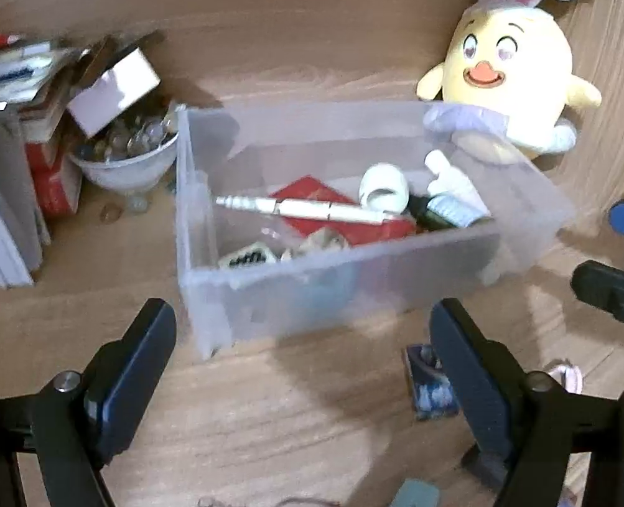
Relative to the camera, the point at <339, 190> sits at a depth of 33.5 cm.
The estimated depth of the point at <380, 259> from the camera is 19.1 cm.
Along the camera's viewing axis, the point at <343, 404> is 20.6 cm out.
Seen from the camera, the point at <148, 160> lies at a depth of 26.4 cm.
